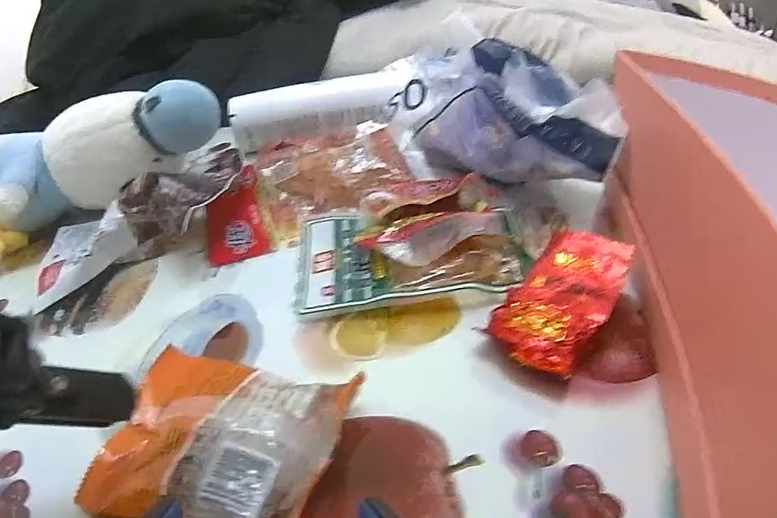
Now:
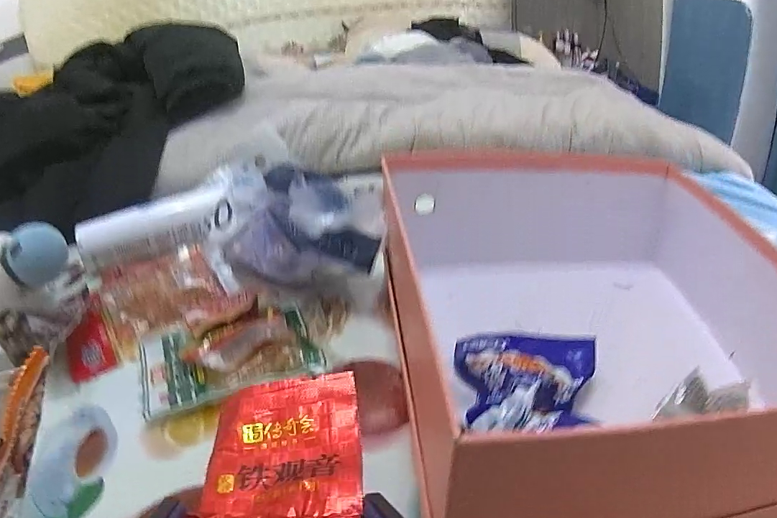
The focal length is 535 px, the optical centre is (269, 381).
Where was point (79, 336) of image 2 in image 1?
[224, 213]
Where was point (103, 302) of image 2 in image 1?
[258, 176]
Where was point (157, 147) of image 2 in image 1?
[327, 33]
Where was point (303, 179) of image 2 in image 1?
[522, 60]
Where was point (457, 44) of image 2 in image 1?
out of view
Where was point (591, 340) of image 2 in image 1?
out of view
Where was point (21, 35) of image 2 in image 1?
out of view
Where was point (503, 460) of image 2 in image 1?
out of view
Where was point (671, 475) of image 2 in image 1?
out of view
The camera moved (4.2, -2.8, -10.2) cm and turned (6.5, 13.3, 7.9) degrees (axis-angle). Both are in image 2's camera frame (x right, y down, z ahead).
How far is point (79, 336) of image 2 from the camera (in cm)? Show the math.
In image 1: (224, 213)
Lens distortion: too large to triangulate
Depth by eye: about 48.3 cm
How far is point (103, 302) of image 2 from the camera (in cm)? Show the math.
In image 1: (258, 176)
Lens distortion: too large to triangulate
Depth by eye: about 49.2 cm
